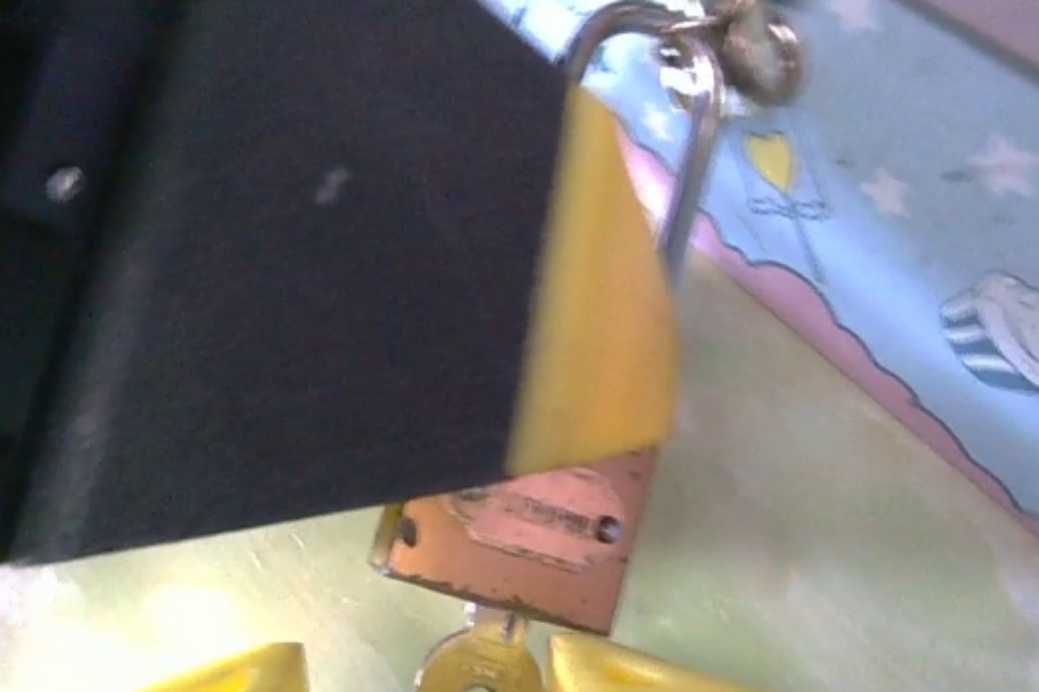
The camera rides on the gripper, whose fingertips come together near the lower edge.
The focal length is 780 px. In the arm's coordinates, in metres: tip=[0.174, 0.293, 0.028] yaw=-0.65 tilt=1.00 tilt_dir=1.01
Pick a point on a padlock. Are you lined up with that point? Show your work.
Padlock: pixel (534, 530)
Spot straight below the gripper: (426, 676)
Offset right in the picture ≈ 0.015 m
Offset up in the picture ≈ 0.012 m
Picture right, in the arm's axes = (cos(yaw), sin(yaw)) = (cos(-0.65), sin(-0.65)) = (0.796, -0.605)
Picture up, in the arm's axes = (-sin(yaw), cos(yaw)) = (0.605, 0.796)
Move = offset right × picture right + offset up × picture up = 0.015 × (0.796, -0.605) + 0.012 × (0.605, 0.796) = (0.019, 0.000) m
Target = tip + move = (0.174, 0.293) + (0.019, 0.000) = (0.193, 0.293) m
Distance to move = √(0.019² + 0.000²) = 0.019 m
Lined up (within 0.02 m)? 0.019 < 0.02, so yes
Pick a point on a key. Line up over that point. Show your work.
Key: pixel (476, 689)
Spot straight below the gripper: (426, 676)
Offset right in the picture ≈ 0.006 m
Offset up in the picture ≈ -0.001 m
Picture right, in the arm's axes = (cos(yaw), sin(yaw)) = (cos(-0.65), sin(-0.65)) = (0.796, -0.605)
Picture up, in the arm's axes = (-sin(yaw), cos(yaw)) = (0.605, 0.796)
Move = offset right × picture right + offset up × picture up = 0.006 × (0.796, -0.605) + (-0.001) × (0.605, 0.796) = (0.004, -0.004) m
Target = tip + move = (0.174, 0.293) + (0.004, -0.004) = (0.178, 0.289) m
Distance to move = √(0.004² + (-0.004)²) = 0.006 m
Lined up before the move (within 0.02 m)? 0.006 < 0.02, so yes
